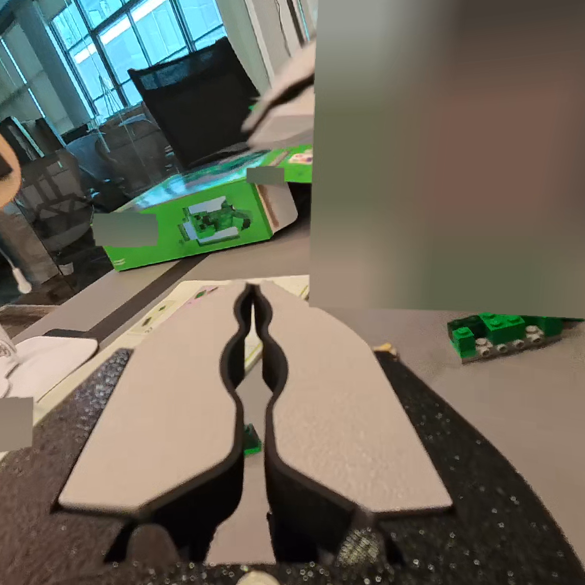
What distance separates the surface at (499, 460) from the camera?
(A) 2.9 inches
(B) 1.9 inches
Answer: (A) 2.9 inches
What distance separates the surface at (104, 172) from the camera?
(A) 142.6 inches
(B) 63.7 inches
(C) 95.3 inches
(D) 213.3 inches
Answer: (A) 142.6 inches
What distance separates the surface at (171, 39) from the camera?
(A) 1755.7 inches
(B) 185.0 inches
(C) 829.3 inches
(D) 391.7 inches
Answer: (B) 185.0 inches
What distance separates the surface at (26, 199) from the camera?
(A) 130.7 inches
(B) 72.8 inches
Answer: (A) 130.7 inches
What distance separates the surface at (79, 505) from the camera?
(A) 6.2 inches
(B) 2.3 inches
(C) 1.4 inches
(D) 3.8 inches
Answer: (B) 2.3 inches
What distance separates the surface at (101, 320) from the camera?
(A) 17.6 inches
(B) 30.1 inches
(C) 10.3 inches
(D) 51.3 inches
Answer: (A) 17.6 inches
